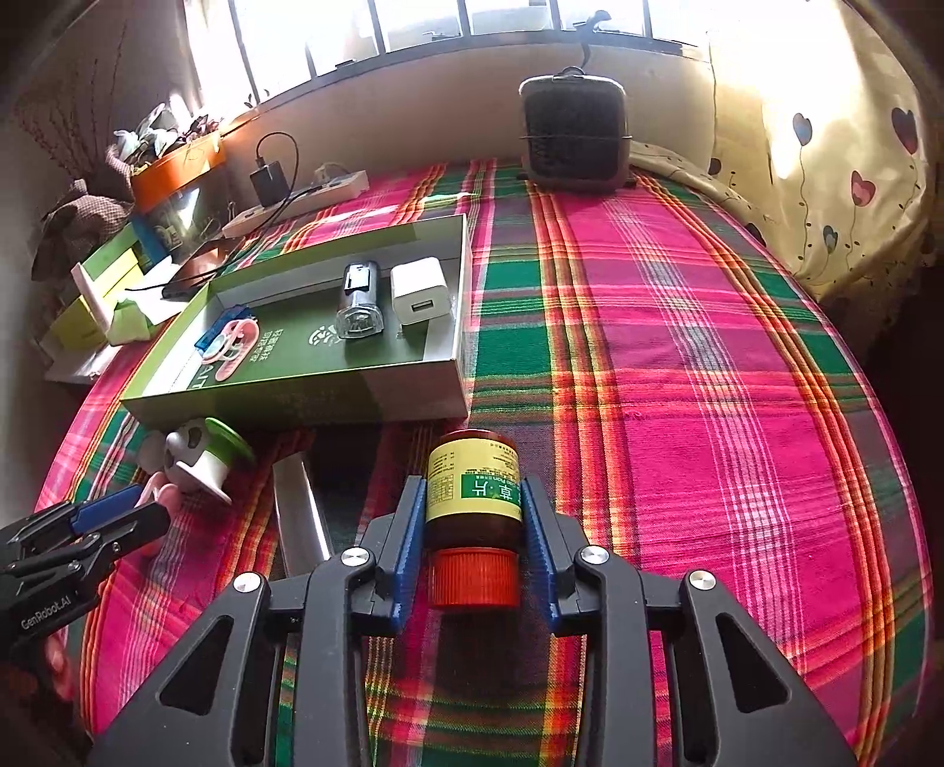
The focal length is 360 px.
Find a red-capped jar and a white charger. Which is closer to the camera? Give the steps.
Red-capped jar: pixel (473, 531), depth ≈ 9.6 cm
White charger: pixel (418, 283), depth ≈ 19.7 cm
Compare the depths: 9.6 < 19.7
Closer to the camera: red-capped jar
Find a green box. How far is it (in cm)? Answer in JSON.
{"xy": [300, 376], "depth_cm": 14.0}
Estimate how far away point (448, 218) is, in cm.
22.7
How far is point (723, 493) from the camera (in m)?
0.115
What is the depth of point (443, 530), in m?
0.098
